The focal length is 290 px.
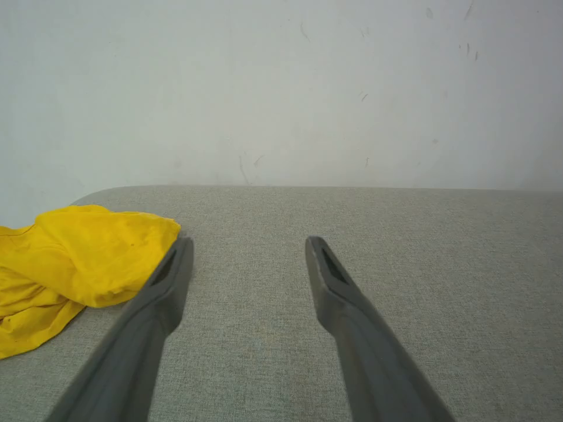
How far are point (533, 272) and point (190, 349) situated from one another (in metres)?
0.354

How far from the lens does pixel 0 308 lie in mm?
230

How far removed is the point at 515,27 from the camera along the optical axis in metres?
0.489

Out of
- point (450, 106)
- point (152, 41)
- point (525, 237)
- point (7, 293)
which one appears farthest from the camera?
point (450, 106)

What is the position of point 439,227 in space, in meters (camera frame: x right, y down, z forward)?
(0.201, 0.022, 0.378)

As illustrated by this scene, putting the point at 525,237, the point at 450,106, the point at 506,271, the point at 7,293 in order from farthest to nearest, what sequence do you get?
the point at 450,106 > the point at 525,237 > the point at 506,271 > the point at 7,293

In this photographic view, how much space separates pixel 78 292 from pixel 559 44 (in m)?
0.788

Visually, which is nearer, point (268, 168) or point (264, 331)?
point (264, 331)

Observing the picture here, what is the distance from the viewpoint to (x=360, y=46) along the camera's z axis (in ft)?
1.671

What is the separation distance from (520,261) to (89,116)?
0.761 m

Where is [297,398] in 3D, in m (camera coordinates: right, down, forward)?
(0.011, 0.138, 0.203)

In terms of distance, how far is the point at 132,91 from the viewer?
1.814 ft

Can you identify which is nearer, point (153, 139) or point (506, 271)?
point (506, 271)

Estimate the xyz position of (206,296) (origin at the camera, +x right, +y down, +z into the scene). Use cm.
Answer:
(-7.4, 8.4, 27.5)

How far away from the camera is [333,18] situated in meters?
0.488

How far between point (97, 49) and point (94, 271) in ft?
1.591

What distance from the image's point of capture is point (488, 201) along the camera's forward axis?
44.6cm

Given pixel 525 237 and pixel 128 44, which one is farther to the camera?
pixel 128 44

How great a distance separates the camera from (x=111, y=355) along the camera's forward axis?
0.058 metres

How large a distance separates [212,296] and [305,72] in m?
0.437

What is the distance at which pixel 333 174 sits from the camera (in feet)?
2.106

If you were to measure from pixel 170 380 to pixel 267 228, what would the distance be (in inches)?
8.05

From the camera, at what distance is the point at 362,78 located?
53.8cm
